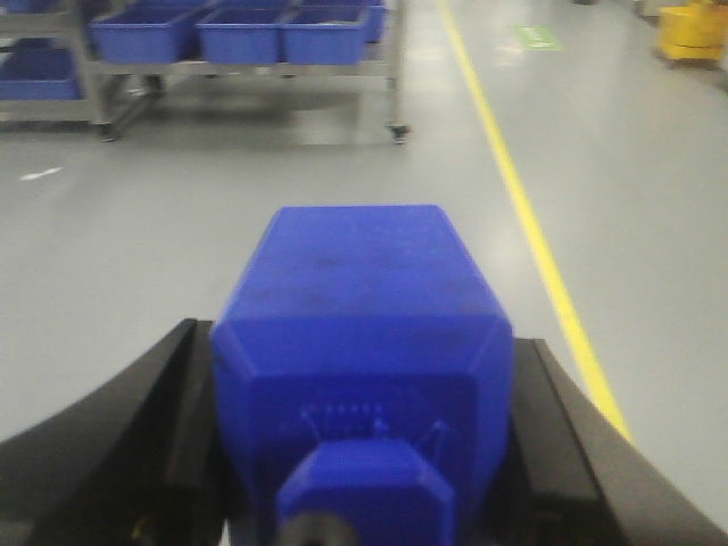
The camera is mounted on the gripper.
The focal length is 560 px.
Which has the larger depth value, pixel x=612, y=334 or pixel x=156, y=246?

pixel x=156, y=246

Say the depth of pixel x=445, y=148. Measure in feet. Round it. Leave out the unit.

8

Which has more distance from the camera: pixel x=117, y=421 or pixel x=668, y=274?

pixel x=668, y=274

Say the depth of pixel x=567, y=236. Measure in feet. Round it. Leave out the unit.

6

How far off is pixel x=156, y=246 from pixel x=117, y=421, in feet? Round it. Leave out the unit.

6

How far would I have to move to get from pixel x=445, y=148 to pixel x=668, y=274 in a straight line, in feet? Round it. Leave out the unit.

4

